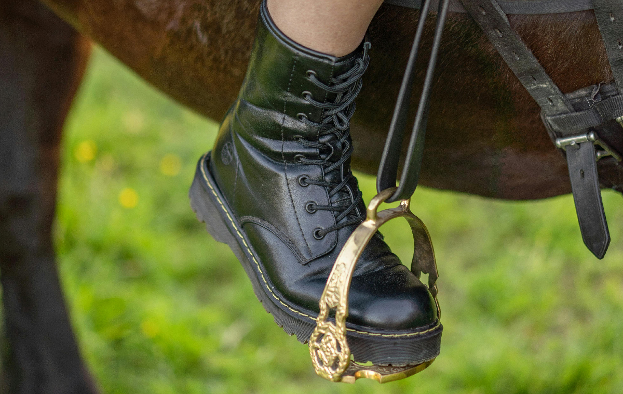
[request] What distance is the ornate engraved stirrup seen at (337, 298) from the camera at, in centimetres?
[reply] It's roughly 64.3 cm from the lens.
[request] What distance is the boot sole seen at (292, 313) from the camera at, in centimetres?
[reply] It's roughly 70.7 cm from the lens.
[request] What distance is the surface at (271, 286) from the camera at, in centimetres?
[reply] It's roughly 72.5 cm from the lens.
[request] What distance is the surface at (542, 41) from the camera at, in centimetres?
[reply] It's roughly 70.1 cm from the lens.
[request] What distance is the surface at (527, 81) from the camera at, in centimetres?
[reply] It's roughly 71.0 cm from the lens.
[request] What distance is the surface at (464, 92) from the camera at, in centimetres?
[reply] It's roughly 74.3 cm from the lens.
